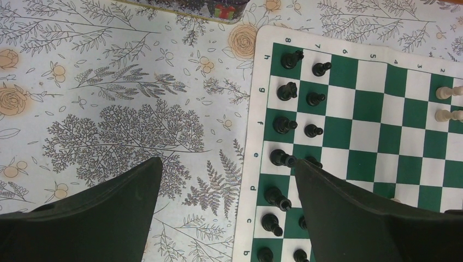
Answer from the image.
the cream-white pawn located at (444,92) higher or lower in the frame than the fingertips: Higher
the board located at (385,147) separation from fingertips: 0.242 m
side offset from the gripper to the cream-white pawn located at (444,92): Right by 0.275 m
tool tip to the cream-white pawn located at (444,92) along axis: 0.151 m
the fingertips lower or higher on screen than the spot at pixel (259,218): Higher
